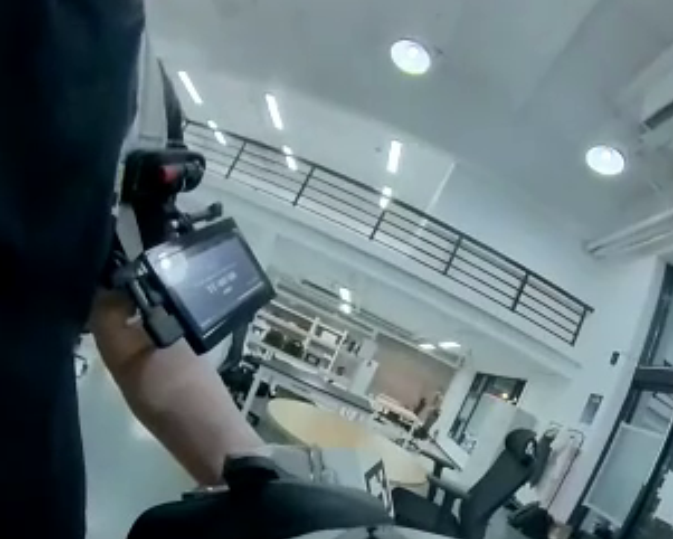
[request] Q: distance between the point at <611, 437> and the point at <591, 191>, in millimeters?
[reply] Roughly 3284 mm
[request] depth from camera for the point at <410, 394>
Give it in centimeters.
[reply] Roughly 502.9 cm
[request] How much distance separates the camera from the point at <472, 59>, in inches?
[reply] Roughly 143.5 in
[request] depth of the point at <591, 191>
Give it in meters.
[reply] Roughly 4.043 m
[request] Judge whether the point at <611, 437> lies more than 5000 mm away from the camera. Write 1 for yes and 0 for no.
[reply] 0
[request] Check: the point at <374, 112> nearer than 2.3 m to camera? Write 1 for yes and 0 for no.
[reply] 0
